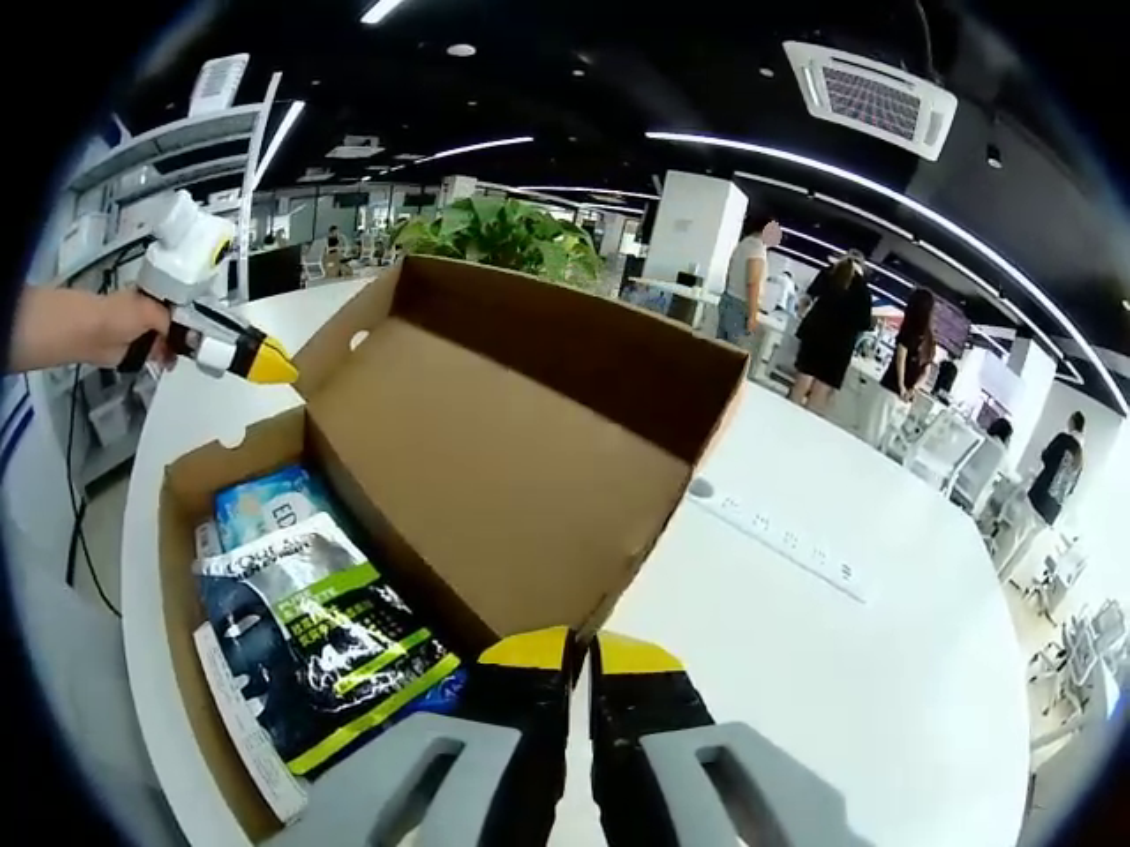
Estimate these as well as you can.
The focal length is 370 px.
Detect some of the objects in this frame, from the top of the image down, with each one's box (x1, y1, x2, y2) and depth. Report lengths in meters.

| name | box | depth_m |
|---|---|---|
| green potted plant | [390, 196, 602, 289] | 0.508 |
| white office chair | [358, 233, 376, 265] | 4.760 |
| white office chair | [302, 238, 327, 281] | 3.847 |
| white office chair | [766, 334, 800, 385] | 2.680 |
| white power strip | [687, 476, 867, 603] | 0.390 |

